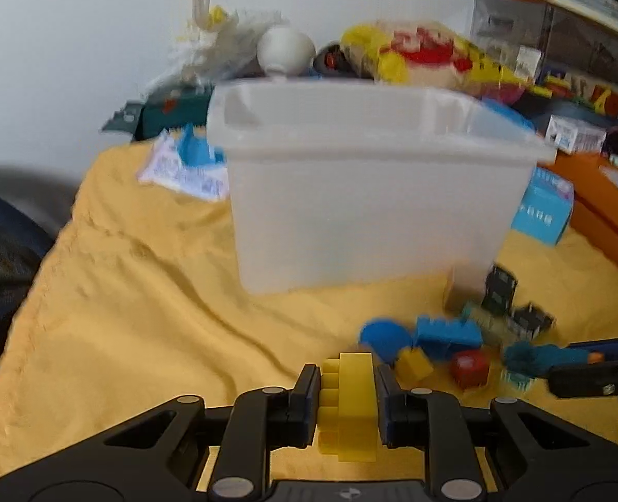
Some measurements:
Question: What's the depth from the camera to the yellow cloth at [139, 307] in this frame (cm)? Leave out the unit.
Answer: 26.9

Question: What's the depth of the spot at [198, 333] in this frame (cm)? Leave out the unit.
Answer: 26.1

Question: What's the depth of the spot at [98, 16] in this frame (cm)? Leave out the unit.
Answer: 54.6

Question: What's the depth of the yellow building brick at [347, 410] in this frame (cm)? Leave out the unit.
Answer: 12.5

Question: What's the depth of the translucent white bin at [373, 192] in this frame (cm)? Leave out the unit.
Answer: 26.5

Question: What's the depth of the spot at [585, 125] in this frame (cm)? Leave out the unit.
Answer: 45.1

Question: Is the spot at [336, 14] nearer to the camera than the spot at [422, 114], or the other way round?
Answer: spot at [422, 114]

